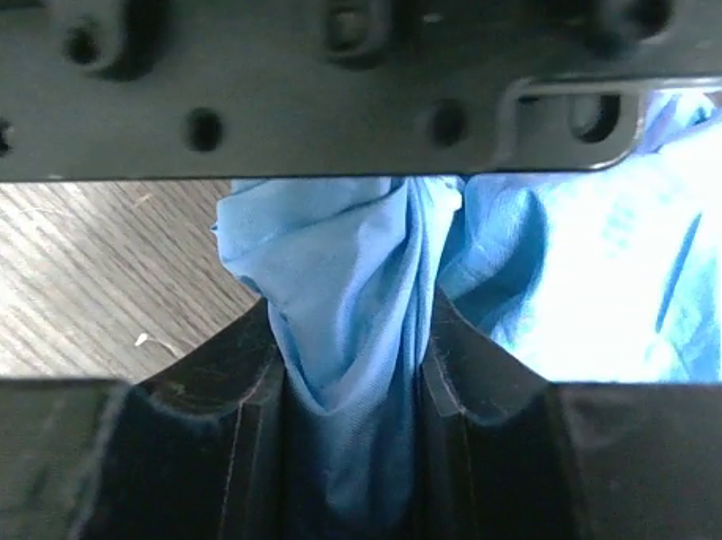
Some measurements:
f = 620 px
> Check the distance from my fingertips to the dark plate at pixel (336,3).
4.4 in
